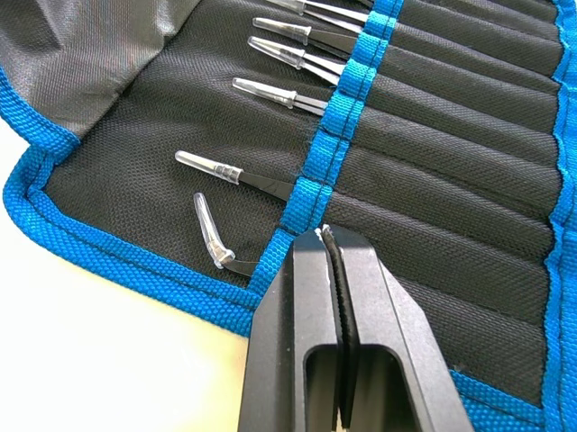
Quick one: depth of point (163, 121)? No need to be exact.
12 centimetres
Camera distance of point (299, 298)? No need to be exact.
6 centimetres
Which one is closer up, point (207, 274) or point (270, 92)?
point (207, 274)
